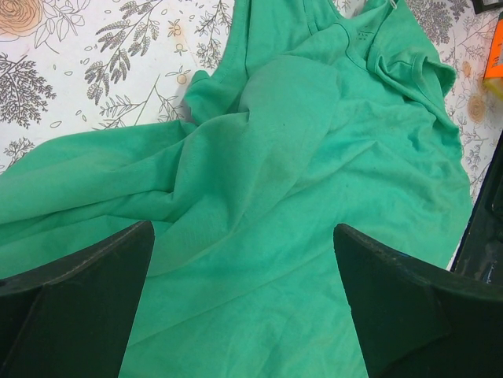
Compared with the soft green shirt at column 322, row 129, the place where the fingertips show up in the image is lower.
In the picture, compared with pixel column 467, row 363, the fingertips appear higher.
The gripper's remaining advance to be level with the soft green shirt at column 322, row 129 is 4.2 inches.
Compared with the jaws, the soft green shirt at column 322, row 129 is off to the right.
